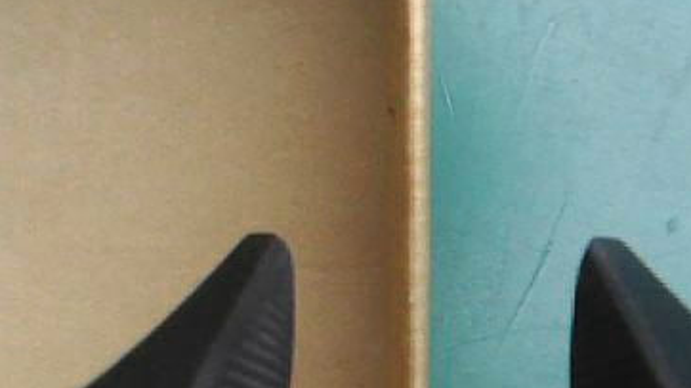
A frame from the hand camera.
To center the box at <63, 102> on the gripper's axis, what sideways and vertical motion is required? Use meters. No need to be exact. Left 0.10 m / down 0.03 m.
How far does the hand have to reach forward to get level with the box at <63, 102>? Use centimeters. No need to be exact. 13 cm.
